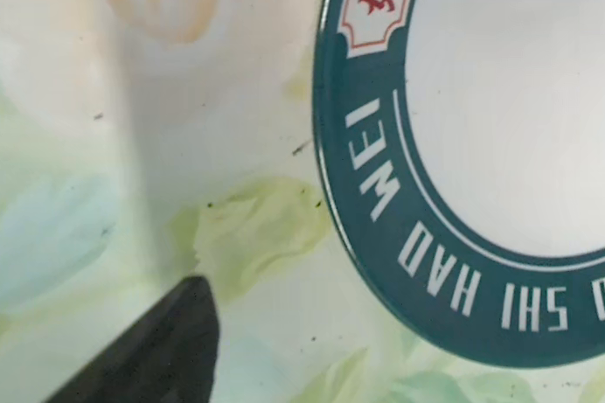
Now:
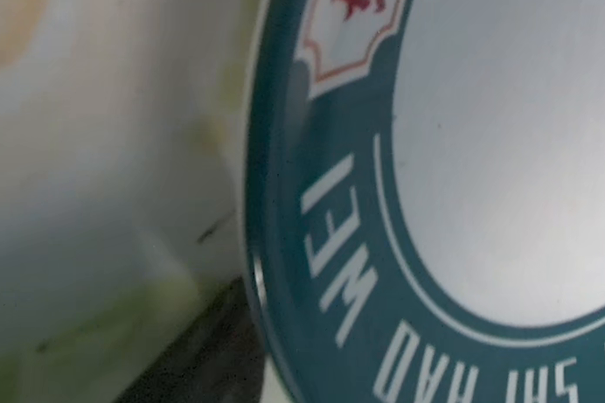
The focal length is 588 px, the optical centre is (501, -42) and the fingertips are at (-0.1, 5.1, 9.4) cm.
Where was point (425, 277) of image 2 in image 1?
[436, 195]
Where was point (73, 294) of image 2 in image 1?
[227, 175]
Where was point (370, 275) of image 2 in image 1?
[394, 182]
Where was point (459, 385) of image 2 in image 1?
[465, 280]
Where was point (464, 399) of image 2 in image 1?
[469, 291]
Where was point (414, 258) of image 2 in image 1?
[427, 180]
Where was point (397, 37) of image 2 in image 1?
[404, 28]
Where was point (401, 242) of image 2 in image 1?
[417, 167]
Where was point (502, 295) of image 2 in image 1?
[500, 224]
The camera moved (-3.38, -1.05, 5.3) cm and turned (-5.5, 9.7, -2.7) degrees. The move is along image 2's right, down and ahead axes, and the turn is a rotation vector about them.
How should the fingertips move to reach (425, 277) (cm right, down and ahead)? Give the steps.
Match in image 1: (436, 195)
Lens distortion: small
With the camera's turn undone = (436, 195) rotated by (5.5, -9.7, 2.7) degrees = (326, 133)
Disparity in y = 133 - 277 = -144 px
Pixels from centre = 133 - (-42) = 175 px
Depth = (focal length * move down - pixels from centre * move ahead) / disparity = (588 * (-1.05) - 175 * 5.3) / (-144) = (-617.4 - 927.5) / (-144) = -1544.9 / (-144) = 10.7 cm
Right of the camera: about -1.4 cm
Down from the camera: about 5.4 cm
From the fingertips = (right, down, depth) - fingertips = (-1.4, 5.4, 10.7) - (-0.1, 5.1, 9.4) = (-1.3, 0.3, 1.3) cm
Is that point where the fingertips would close? maybe
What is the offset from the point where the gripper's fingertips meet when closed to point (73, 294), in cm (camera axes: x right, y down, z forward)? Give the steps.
Match in image 1: (227, 175)
Lens distortion: small
With the camera's turn undone = (227, 175) rotated by (5.5, -9.7, 2.7) degrees = (96, 115)
Disparity in y = 115 - 294 = -179 px
Pixels from centre = 115 - (-42) = 157 px
Depth = (focal length * move down - pixels from centre * move ahead) / disparity = (588 * (-1.05) - 157 * 5.3) / (-179) = (-617.4 - 832.1) / (-179) = -1449.5 / (-179) = 8.1 cm
Right of the camera: about -5.9 cm
Down from the camera: about 4.3 cm
From the fingertips = (right, down, depth) - fingertips = (-5.9, 4.3, 8.1) - (-0.1, 5.1, 9.4) = (-5.8, -0.8, -1.3) cm
Is that point where the fingertips would close? no
